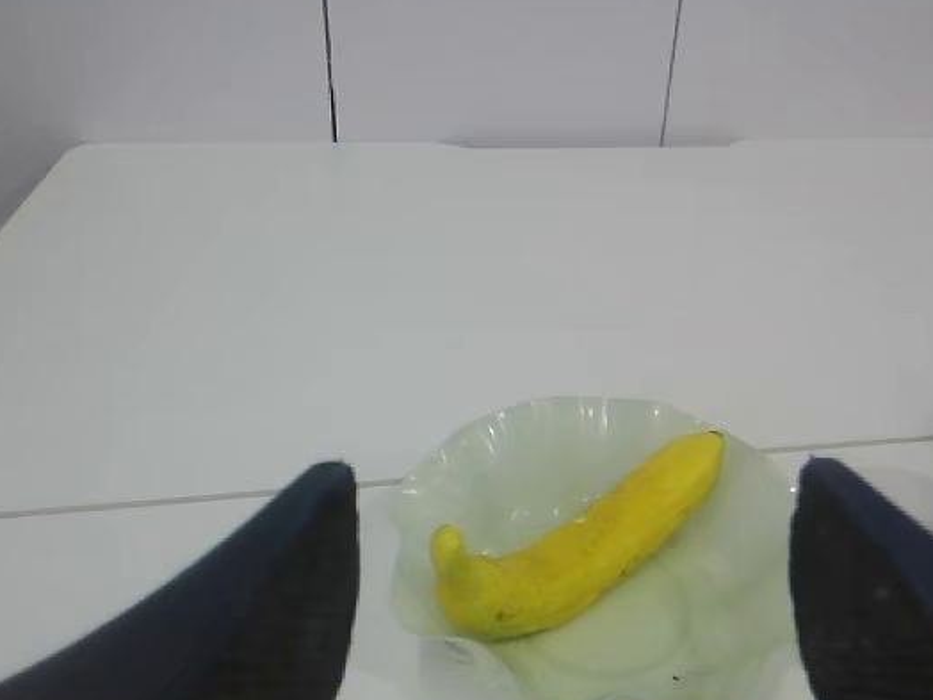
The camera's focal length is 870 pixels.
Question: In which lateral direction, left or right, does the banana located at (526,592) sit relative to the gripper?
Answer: left

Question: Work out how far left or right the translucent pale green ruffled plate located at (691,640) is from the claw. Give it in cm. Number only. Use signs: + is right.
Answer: +6.2

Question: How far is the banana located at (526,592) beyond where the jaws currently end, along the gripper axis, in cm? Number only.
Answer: 23.7

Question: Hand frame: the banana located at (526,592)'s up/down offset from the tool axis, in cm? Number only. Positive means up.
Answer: -20.6

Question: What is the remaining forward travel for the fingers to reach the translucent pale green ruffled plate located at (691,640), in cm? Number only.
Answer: 25.1

